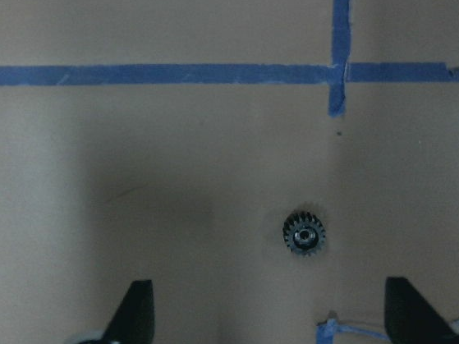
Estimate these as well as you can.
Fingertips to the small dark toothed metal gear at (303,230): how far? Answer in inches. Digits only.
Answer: 2.0
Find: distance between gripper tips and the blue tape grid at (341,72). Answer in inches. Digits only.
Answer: 4.4
